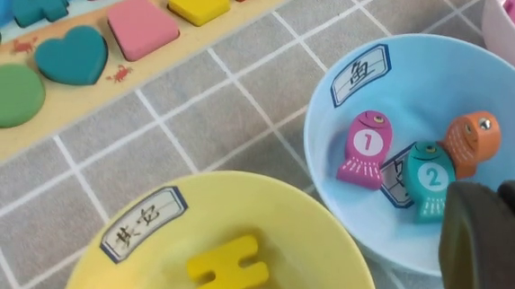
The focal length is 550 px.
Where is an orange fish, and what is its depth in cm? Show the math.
Position in the image: (471, 138)
Edges: (449, 154), (500, 128)
Span in the image = sqrt((500 - 449)^2 + (154 - 128)^2) = 57 px
Real span: about 2.9 cm
Depth = focal length * real span / span in the image = 550 * 2.9 / 57 = 28.0 cm
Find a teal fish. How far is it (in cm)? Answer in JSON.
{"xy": [427, 178], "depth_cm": 27.2}
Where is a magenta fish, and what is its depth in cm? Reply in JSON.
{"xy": [363, 149], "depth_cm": 27.6}
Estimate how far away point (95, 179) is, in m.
0.279
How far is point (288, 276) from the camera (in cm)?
25.0
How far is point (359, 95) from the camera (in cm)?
29.3
